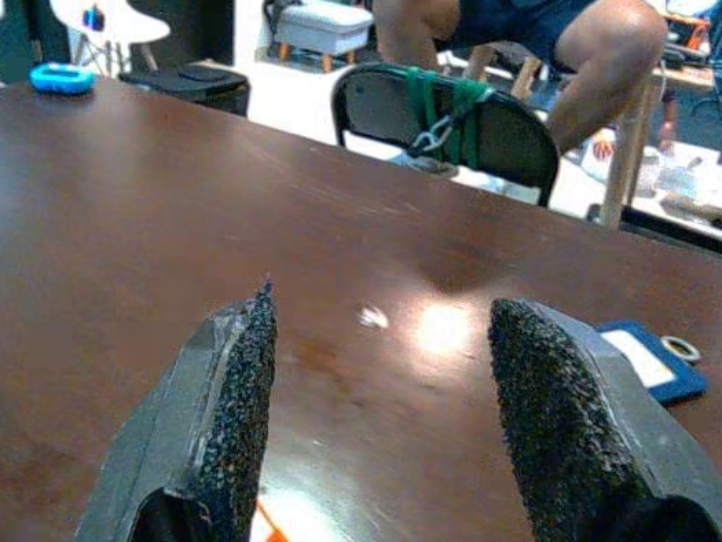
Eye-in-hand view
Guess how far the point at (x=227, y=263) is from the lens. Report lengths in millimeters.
The point at (x=227, y=263) sits about 434 millimeters away.

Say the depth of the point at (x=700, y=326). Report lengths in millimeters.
The camera is 442 millimeters from the point at (x=700, y=326).

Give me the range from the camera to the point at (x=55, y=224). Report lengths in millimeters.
448 millimeters from the camera.

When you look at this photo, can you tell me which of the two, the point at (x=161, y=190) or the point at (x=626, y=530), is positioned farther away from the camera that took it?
The farther one is the point at (x=161, y=190).

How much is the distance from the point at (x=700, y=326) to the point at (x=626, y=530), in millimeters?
Around 435 millimeters.

